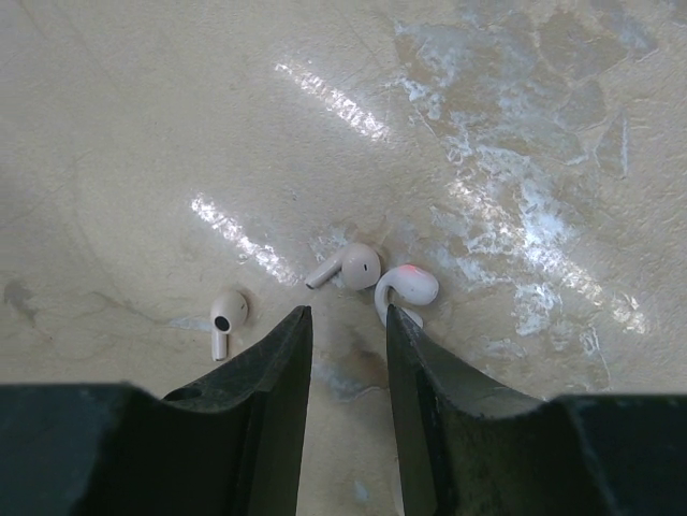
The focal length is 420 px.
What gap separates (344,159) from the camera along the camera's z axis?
0.17 metres

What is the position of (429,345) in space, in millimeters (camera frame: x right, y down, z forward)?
(19, 20, 104)

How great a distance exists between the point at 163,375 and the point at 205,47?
14.4 centimetres

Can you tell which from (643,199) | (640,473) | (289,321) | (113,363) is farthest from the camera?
(113,363)

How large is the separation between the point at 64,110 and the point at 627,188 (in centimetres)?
23.8

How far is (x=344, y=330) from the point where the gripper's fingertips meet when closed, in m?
0.03

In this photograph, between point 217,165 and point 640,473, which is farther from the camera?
point 217,165

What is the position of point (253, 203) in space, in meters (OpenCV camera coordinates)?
(-0.041, -0.025, 0.177)

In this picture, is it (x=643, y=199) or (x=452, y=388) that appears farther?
(x=643, y=199)

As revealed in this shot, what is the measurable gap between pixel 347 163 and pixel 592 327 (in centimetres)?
11.2

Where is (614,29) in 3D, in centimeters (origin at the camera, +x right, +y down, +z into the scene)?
(9.3, -8.3, 14.8)

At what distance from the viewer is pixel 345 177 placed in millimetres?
169

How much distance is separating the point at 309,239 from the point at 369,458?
9.4 cm

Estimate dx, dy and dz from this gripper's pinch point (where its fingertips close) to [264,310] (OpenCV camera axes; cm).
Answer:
(-3.6, 0.1, 2.9)

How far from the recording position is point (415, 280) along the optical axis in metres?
0.16

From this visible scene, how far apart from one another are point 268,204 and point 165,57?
0.260 ft

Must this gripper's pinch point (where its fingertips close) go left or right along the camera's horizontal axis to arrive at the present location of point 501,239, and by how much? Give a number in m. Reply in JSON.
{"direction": "right", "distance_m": 0.058}

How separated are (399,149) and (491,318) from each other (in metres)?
0.07

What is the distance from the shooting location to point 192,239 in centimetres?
18.3

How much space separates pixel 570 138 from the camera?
6.01 inches

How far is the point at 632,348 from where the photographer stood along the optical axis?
15.3 centimetres

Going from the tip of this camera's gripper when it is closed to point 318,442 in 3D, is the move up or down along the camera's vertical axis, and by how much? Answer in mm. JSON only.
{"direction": "down", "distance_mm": 57}

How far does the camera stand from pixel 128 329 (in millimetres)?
192

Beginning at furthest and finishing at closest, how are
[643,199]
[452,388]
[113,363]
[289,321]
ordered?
[113,363], [643,199], [289,321], [452,388]

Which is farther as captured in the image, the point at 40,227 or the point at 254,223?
the point at 40,227

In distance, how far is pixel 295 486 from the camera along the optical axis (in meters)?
0.11

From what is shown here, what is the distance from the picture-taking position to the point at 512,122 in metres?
0.16
